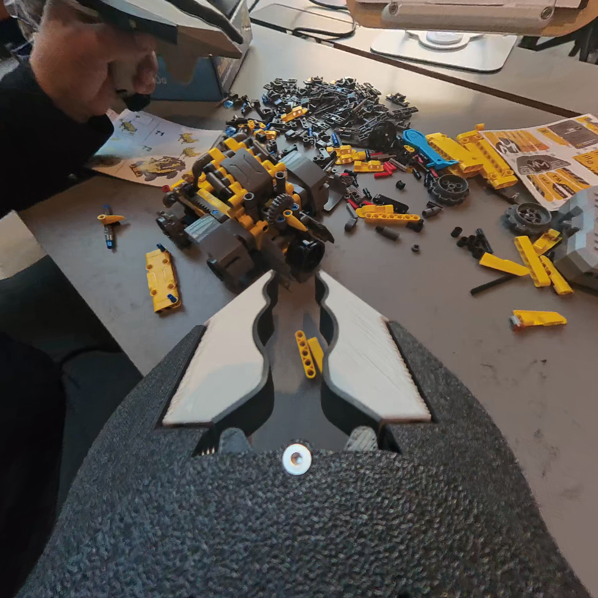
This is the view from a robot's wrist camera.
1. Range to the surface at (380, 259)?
24.9cm from the camera.
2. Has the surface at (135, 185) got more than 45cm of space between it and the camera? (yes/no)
No
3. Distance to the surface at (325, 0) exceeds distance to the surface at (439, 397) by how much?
181.8cm more distance.
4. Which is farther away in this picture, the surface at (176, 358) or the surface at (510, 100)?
I'd go with the surface at (510, 100).
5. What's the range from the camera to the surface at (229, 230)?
About 20.4cm from the camera.
